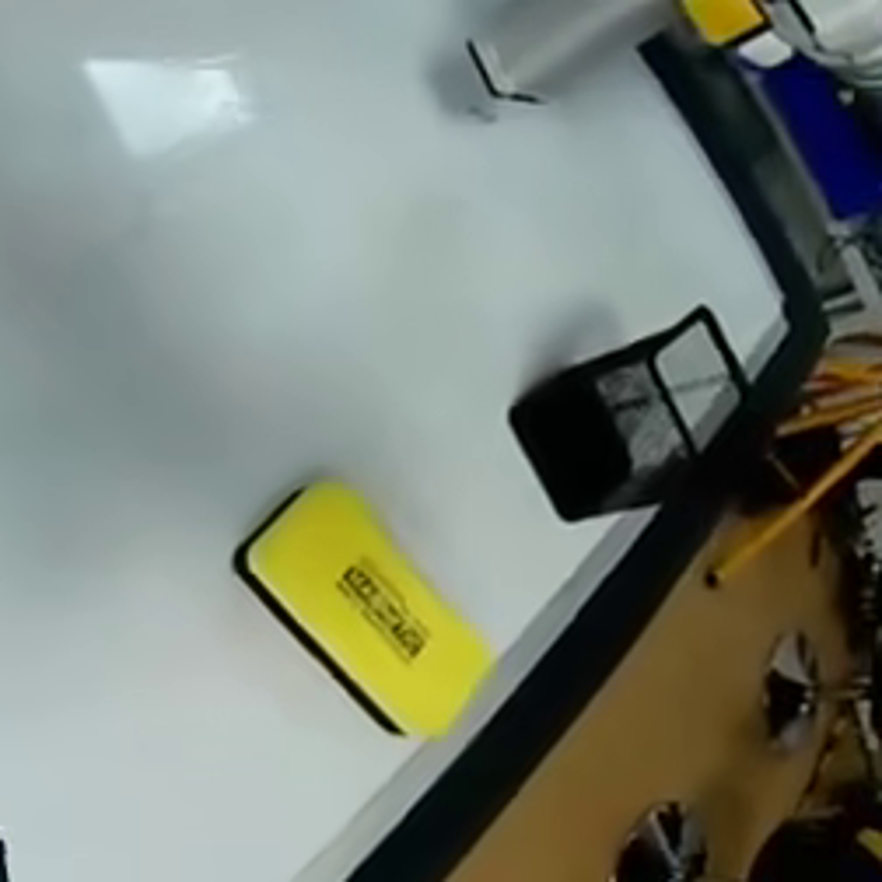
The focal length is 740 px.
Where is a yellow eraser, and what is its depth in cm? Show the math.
Position in the image: (323, 561)
Edge pixels: (319, 661), (416, 569)
Size in the image = √((416 - 319)² + (661 - 569)²) = 134 px
Physical size ≈ 5.3 cm
Depth = focal length × physical size / size in the image = 740 × 5.3 / 134 = 29.3 cm
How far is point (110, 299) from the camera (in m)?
0.27
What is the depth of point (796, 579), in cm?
215.4
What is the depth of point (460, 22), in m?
0.42
